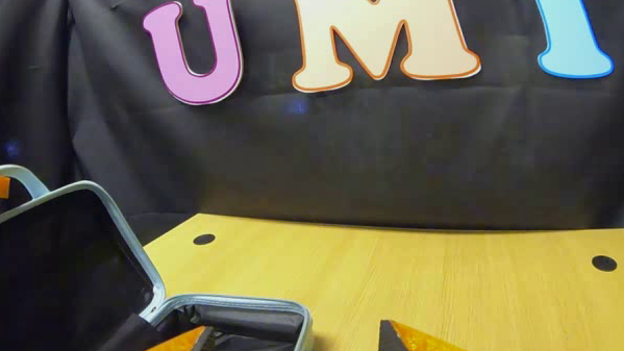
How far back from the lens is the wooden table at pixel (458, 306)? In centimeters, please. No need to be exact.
45
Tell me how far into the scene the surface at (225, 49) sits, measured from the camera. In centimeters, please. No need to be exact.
66
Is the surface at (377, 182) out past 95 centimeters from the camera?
No
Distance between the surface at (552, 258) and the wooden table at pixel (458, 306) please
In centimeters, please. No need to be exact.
25
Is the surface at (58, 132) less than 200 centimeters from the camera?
Yes
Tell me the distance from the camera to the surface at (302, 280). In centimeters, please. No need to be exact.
57
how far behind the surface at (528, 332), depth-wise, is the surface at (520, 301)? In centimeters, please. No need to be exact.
7
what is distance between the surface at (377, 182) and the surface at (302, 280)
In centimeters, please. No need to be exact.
28
